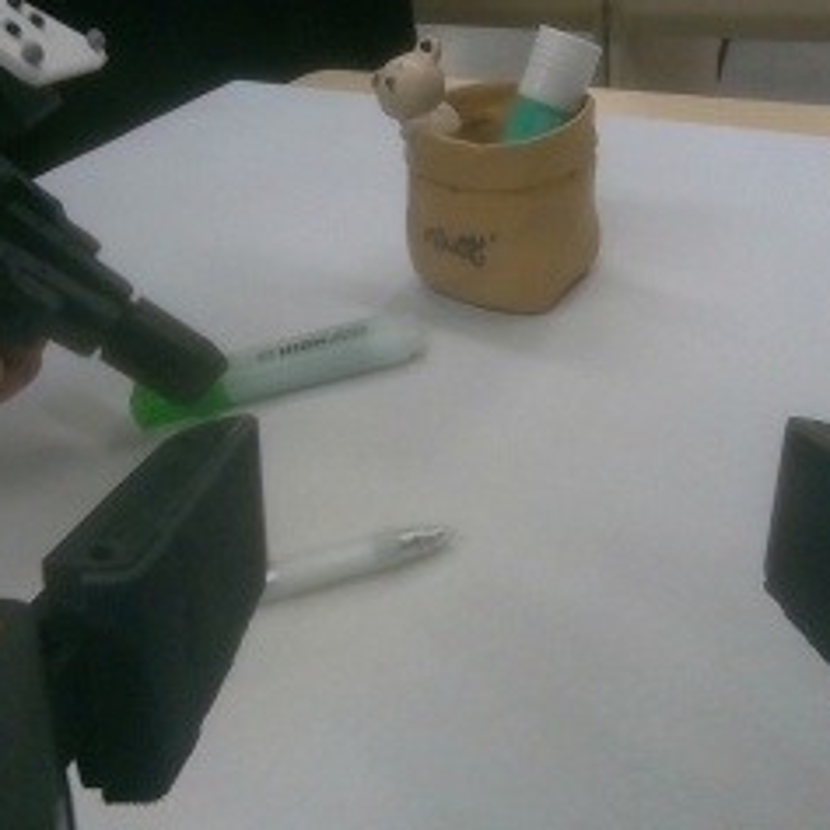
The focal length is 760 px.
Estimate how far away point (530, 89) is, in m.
0.296
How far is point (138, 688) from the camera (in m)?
0.067
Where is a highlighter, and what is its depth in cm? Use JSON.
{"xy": [565, 54], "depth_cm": 28.7}
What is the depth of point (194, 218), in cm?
45.8
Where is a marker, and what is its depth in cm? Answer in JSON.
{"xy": [372, 344], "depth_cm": 30.8}
